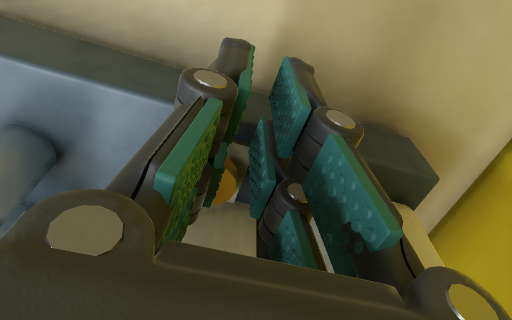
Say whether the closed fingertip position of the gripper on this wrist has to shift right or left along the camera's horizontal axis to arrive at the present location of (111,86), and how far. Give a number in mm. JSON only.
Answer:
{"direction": "left", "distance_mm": 66}

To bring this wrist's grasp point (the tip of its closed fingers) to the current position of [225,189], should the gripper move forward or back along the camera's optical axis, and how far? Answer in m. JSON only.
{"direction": "forward", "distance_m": 0.030}

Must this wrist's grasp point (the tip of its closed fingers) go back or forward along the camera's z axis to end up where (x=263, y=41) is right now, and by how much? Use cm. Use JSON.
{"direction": "forward", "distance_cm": 6.0}

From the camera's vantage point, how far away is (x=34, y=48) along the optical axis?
0.500ft

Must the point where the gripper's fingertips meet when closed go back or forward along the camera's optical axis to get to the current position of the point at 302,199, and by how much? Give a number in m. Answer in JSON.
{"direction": "back", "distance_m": 0.023}

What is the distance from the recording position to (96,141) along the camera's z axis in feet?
0.54

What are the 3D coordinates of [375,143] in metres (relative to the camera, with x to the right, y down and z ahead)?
(0.072, -0.010, 0.190)

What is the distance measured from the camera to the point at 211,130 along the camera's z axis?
0.07 m

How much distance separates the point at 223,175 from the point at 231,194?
13 mm

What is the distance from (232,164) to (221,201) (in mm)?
20

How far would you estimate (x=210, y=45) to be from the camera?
190mm

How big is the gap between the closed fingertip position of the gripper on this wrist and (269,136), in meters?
0.01

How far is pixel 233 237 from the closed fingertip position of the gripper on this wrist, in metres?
0.07

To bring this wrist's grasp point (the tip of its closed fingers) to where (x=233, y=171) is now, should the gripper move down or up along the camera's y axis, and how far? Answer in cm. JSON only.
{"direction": "down", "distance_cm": 2.1}

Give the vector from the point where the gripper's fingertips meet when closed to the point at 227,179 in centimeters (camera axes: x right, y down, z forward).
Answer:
(-1.2, 2.5, 2.6)

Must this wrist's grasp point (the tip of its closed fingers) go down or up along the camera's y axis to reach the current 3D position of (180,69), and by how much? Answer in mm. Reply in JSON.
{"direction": "up", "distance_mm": 38}

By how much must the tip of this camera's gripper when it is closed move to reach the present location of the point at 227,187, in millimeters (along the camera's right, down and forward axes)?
(-12, 29, 29)

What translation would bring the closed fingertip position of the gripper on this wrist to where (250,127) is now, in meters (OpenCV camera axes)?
(-0.001, -0.001, 0.032)

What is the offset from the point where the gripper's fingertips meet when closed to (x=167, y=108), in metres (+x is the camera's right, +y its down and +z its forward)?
(-0.041, -0.010, 0.025)
